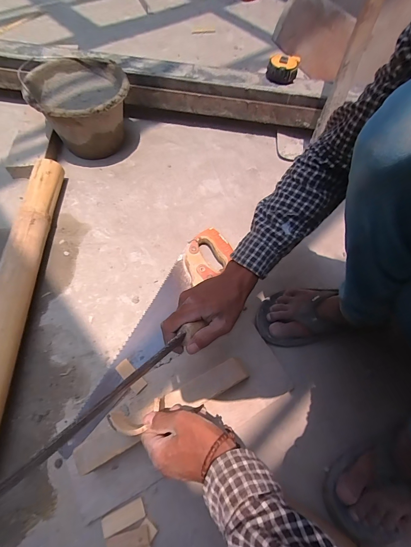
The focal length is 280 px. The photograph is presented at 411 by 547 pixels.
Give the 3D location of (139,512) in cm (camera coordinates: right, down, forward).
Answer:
(-9.8, 35.7, 41.6)

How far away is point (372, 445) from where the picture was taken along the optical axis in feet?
1.48

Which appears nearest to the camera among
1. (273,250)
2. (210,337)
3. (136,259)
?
(210,337)

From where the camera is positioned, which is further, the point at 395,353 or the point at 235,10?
the point at 235,10

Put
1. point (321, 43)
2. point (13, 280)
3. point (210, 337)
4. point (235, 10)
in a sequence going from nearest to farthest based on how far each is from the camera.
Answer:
point (210, 337), point (13, 280), point (321, 43), point (235, 10)

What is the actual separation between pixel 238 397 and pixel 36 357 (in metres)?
0.38

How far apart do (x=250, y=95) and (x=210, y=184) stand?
26.7 centimetres

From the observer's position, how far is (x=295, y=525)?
0.23m

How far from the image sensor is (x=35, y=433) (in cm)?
46.0

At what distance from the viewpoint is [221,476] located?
26.9 cm

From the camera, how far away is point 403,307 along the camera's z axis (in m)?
0.39

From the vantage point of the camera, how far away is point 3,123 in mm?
821

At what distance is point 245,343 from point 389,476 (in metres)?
0.28

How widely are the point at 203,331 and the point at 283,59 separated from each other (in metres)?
0.77

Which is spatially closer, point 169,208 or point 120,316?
point 120,316

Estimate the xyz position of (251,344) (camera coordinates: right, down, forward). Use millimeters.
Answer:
(89, 137, 541)

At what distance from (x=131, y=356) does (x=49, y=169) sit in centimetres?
48.3

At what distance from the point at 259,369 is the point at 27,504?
0.42m

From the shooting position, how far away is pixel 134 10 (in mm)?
1315

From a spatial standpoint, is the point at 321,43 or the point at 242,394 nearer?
the point at 242,394

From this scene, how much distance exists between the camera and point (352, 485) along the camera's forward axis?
417 millimetres

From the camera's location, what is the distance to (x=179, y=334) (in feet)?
1.16

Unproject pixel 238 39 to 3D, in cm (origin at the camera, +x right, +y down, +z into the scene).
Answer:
(13.8, -98.1, 117.2)
